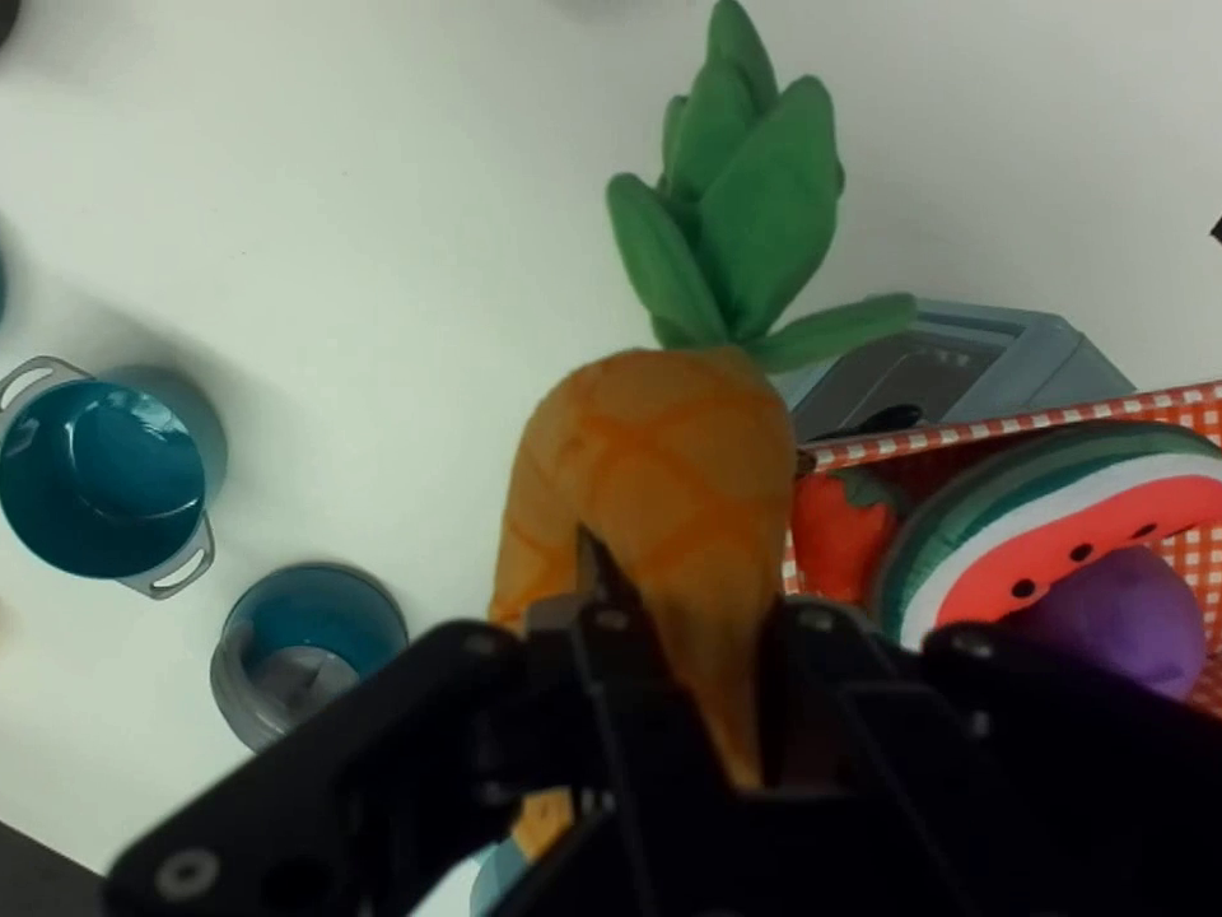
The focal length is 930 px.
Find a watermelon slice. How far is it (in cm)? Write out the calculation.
Pixel: (1099, 488)
Edge pixels: (1019, 446), (1072, 571)
Span in the image = sqrt((1072 - 1019)**2 + (571 - 446)**2) = 136 px
Real span ~ 4.8 cm
Distance from the camera = focal length * real span / span in the image = 930 * 4.8 / 136 = 32.8 cm
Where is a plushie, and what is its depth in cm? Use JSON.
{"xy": [658, 450], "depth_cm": 15.0}
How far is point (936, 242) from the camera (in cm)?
59.7
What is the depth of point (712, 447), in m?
0.15
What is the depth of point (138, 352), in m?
0.57
